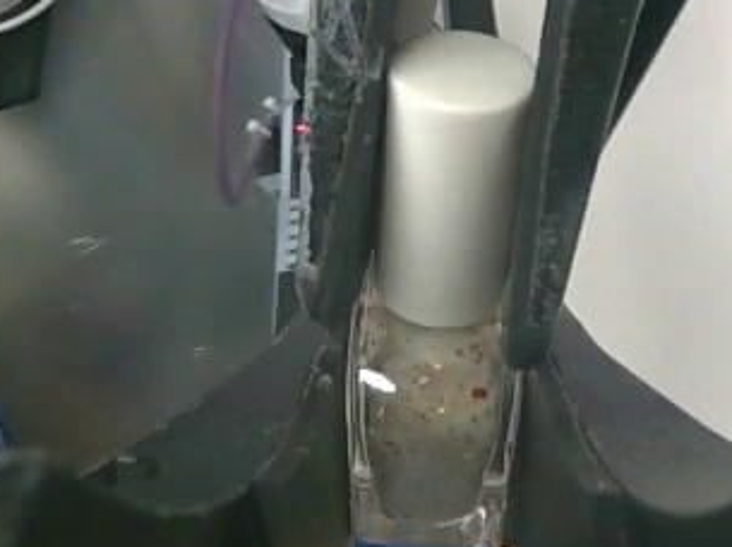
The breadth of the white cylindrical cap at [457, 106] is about thirteen millimetres.
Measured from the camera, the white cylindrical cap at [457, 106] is ninety millimetres away.
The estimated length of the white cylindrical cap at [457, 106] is thirty-two millimetres.
